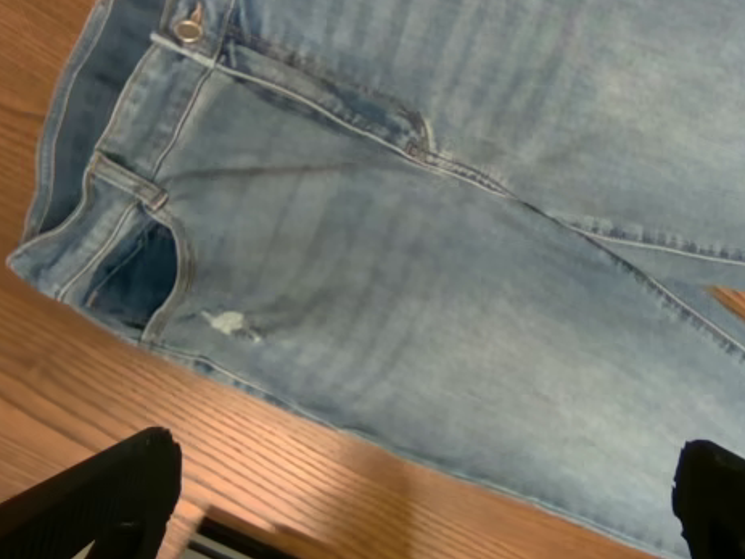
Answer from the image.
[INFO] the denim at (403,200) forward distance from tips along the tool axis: 275 millimeters
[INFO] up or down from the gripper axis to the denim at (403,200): down
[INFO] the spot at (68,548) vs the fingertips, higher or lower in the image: lower
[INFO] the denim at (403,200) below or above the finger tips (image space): above
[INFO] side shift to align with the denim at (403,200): 19 millimeters to the left
